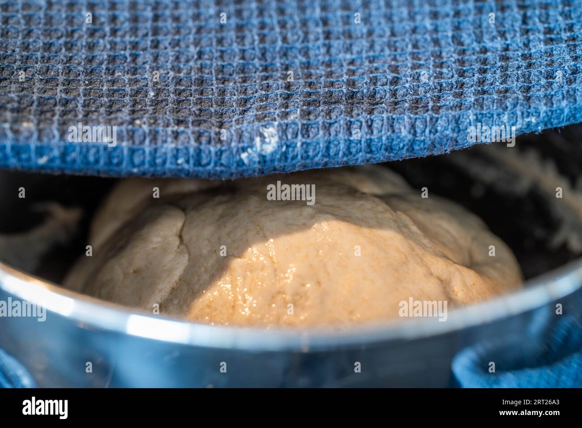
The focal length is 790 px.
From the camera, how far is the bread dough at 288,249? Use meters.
0.283
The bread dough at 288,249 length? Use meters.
0.160
